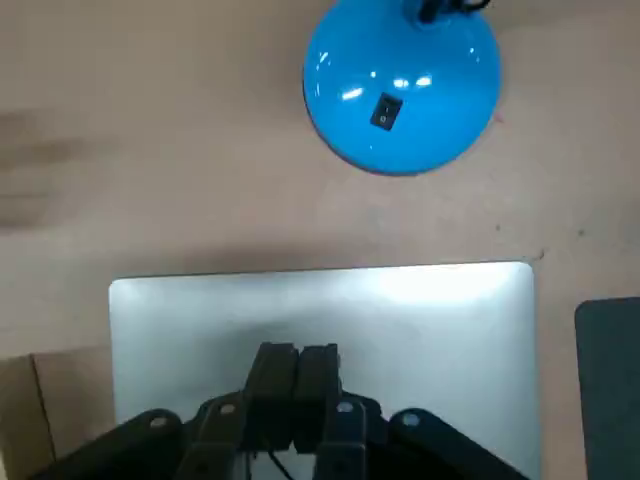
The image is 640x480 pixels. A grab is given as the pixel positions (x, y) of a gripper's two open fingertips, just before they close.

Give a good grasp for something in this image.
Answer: [[358, 108], [407, 131]]

